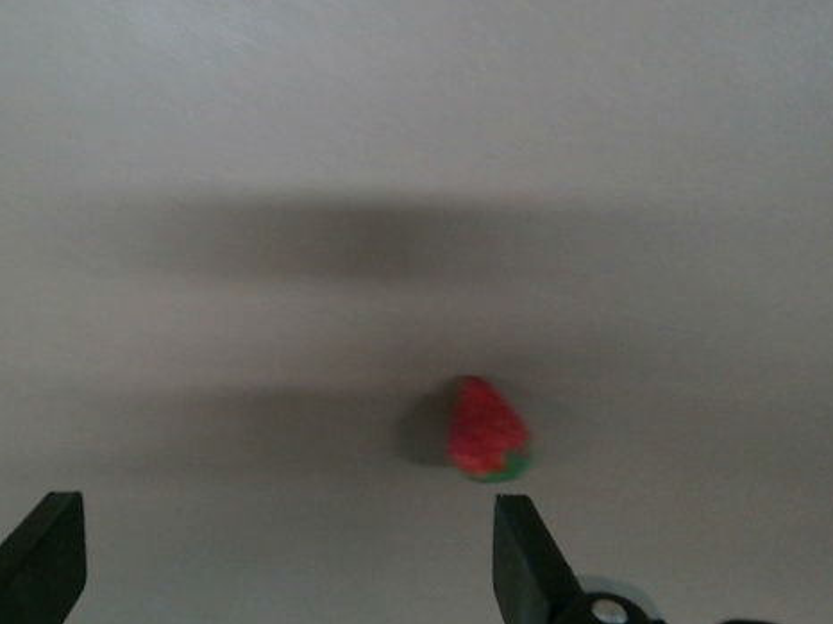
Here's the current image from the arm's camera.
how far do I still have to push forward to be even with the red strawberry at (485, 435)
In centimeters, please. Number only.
9.1

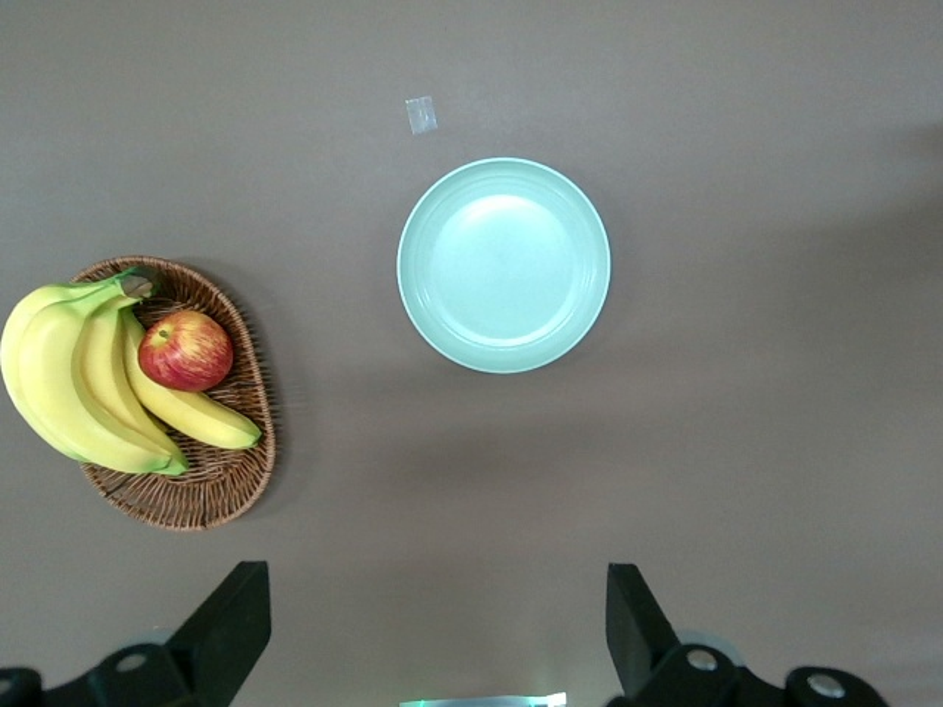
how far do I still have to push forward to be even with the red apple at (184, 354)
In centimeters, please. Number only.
34.4

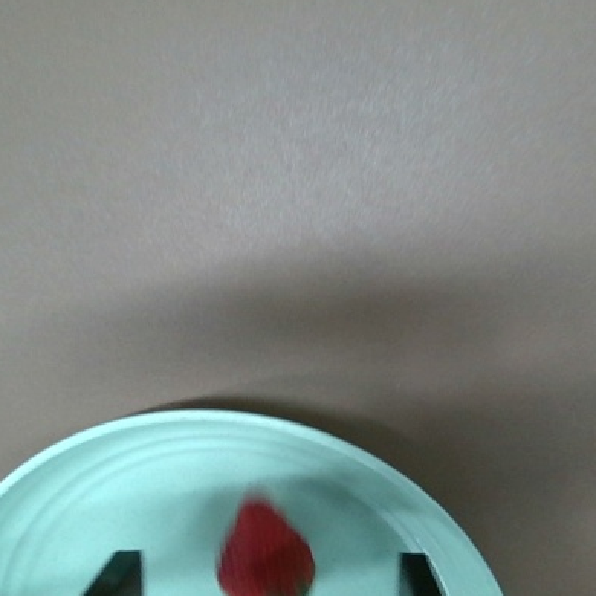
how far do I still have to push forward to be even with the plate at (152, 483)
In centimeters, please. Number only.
3.6

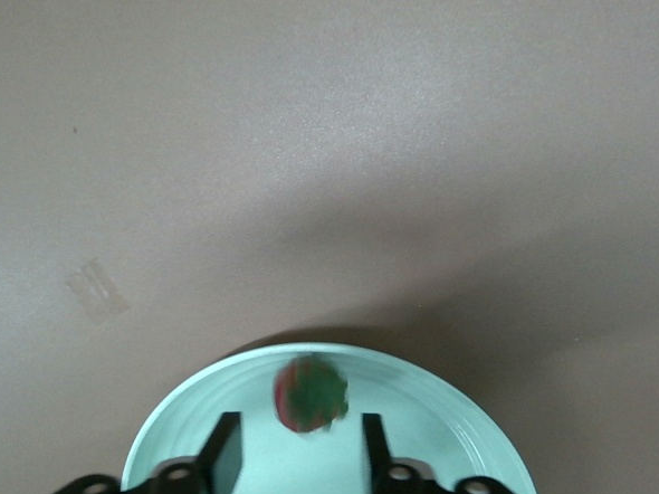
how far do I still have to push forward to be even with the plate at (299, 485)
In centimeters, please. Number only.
4.9

